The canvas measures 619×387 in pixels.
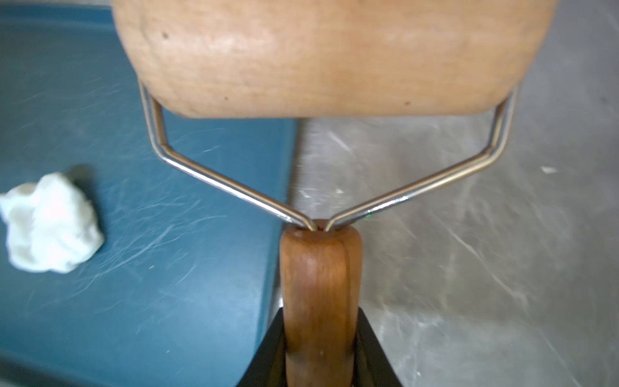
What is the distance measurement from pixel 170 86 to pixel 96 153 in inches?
7.06

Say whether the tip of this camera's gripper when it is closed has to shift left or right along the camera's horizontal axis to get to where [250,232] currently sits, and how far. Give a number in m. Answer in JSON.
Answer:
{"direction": "left", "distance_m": 0.046}

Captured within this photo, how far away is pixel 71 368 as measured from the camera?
161mm

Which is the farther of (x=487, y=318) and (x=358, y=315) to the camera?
(x=487, y=318)

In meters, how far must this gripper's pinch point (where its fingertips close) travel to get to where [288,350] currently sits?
0.03

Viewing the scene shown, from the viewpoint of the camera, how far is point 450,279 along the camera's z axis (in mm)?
141

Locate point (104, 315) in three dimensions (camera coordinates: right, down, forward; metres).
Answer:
(-0.156, 0.083, 0.160)

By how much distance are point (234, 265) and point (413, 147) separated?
14.4 centimetres

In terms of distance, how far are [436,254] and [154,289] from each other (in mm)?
198

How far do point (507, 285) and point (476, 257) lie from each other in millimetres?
24

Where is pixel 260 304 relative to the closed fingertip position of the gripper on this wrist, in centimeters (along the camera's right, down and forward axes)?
(-3.9, 2.0, 5.4)

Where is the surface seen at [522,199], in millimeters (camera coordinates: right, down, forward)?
(131, 3, 139)

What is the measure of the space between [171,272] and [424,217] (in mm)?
180

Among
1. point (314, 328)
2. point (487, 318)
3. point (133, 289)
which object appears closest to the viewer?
point (314, 328)

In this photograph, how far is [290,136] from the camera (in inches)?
5.96

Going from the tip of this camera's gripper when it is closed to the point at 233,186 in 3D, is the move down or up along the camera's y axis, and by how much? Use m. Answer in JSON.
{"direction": "up", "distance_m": 0.053}

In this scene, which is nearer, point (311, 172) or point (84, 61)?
point (311, 172)

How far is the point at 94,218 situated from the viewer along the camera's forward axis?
160mm

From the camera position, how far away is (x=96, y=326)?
0.16m

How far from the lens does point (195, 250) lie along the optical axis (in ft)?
0.51

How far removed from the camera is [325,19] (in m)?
0.04

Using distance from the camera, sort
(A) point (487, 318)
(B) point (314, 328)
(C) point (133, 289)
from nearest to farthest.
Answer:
(B) point (314, 328) → (A) point (487, 318) → (C) point (133, 289)

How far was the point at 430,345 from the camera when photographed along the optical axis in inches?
5.55

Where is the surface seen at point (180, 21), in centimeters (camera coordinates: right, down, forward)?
(-2.9, -3.4, 4.6)

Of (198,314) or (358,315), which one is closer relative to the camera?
(358,315)

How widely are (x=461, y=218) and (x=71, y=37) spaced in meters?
0.33

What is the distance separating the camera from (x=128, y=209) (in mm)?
163
